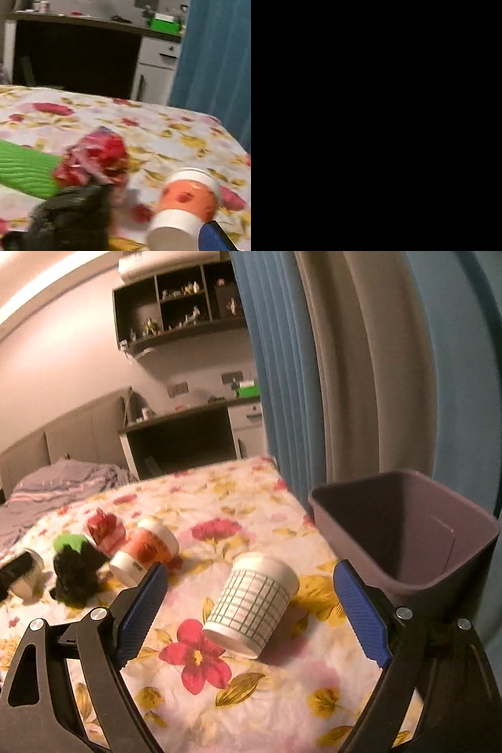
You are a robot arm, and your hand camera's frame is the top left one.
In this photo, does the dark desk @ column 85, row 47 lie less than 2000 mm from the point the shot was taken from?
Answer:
Yes.
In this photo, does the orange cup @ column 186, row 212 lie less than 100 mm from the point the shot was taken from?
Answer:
No.
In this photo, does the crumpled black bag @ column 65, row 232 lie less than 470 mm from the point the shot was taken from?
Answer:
Yes.
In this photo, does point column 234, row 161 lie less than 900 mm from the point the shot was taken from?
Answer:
Yes.
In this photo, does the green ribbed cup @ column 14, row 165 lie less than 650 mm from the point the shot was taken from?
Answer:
Yes.
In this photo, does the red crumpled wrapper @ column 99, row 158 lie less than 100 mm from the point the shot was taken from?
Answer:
No.
